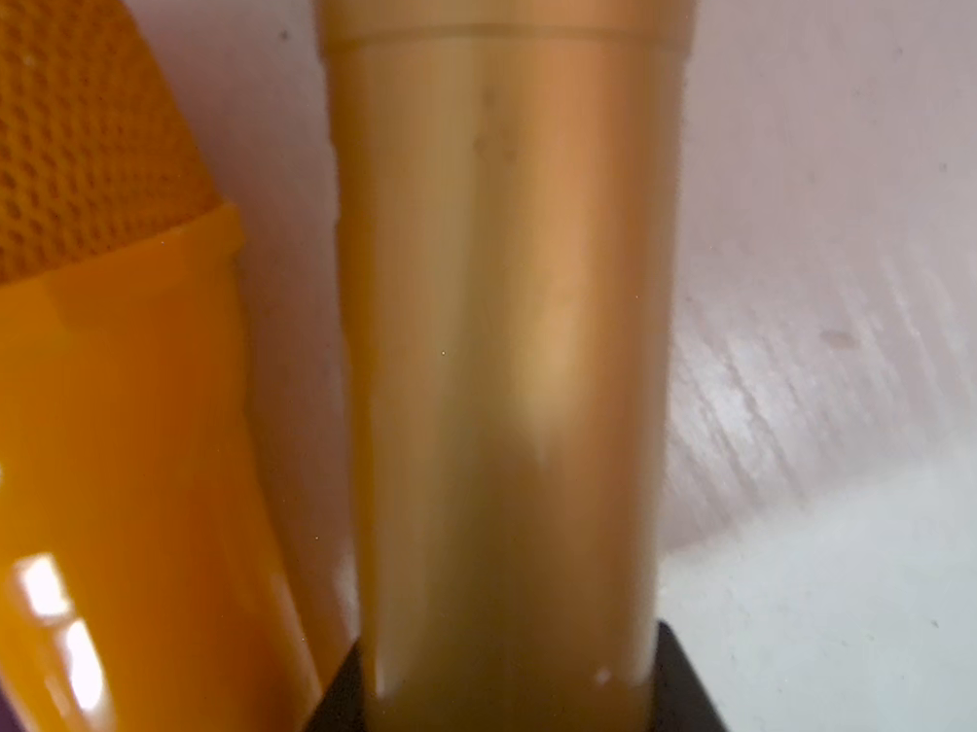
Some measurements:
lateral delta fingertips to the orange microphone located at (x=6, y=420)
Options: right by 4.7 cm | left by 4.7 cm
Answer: left by 4.7 cm
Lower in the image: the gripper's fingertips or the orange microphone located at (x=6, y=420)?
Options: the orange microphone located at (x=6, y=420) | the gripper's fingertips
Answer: the gripper's fingertips
